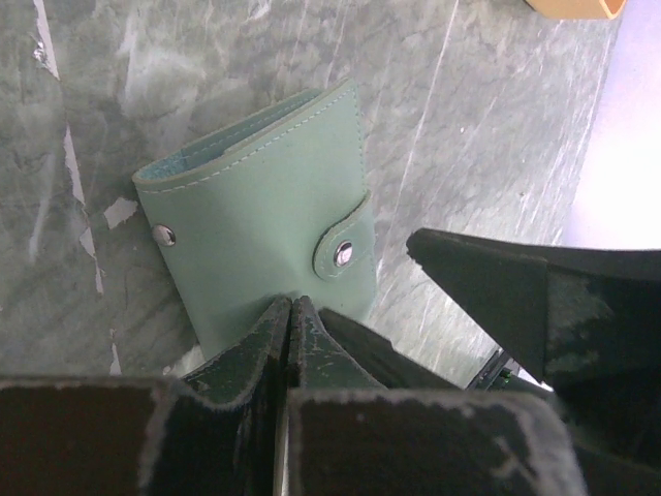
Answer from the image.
> What is the distance between the camera and point x=225, y=89? In centimetres, please. Tell me briefly.
It's 12.4 centimeters away.
> Could you estimate how far point x=328, y=375 is from the camera? In centimetres, please. Tell me briefly.
It's 8.1 centimeters away.
> Please report the distance between the lens and point x=431, y=358. In centimetres, please. Tell me briefly.
I'd estimate 32.4 centimeters.
> Is point x=497, y=94 in front of point x=545, y=240, as seen from the camera?
Yes
> Distance of point x=545, y=240 relative to point x=225, y=89? In centimetres, please. Tell me briefly.
roughly 47.8 centimeters
> From the viewpoint of this shot, is point x=411, y=288 under 10 centimeters away?
No
